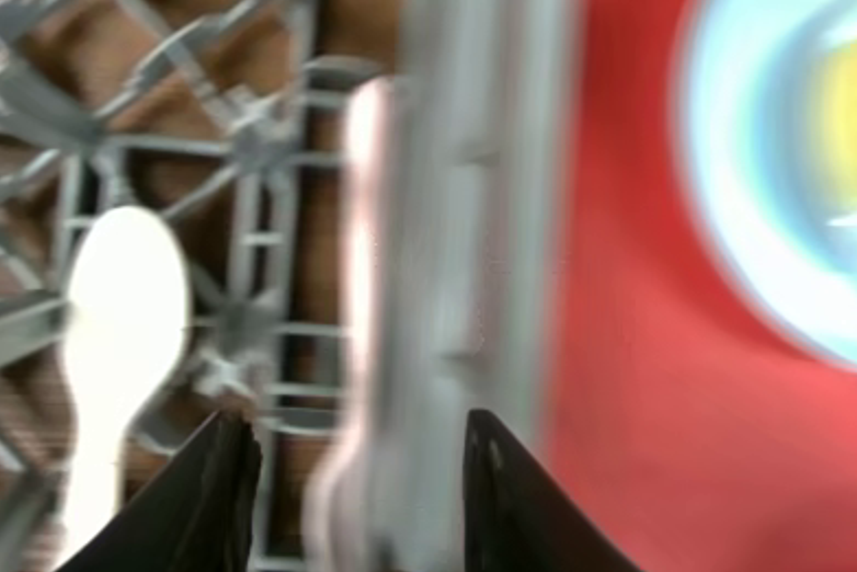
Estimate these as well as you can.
gripper needs to avoid the white spoon at <117, 345> — move left or right?
right
Is the blurred white utensil at <364, 215> misaligned with the gripper by more than 1.1 cm, going by the line the gripper points along?
yes
To reach the blurred white utensil at <364, 215>, which vertical direction in the picture must the white spoon at <117, 345> travel?
up
